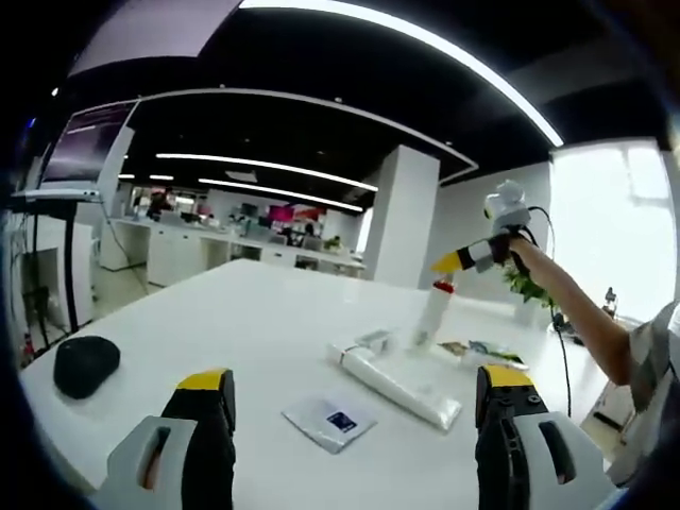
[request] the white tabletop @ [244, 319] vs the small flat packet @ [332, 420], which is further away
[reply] The white tabletop.
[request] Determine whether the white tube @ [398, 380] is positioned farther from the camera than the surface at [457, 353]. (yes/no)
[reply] No.
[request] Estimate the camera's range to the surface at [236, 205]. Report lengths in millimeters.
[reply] 4899 mm.
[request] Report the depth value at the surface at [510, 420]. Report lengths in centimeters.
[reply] 4.9 cm.
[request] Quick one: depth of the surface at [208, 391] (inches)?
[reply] 2.7 in.
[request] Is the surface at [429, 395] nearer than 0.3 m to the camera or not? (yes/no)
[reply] Yes.
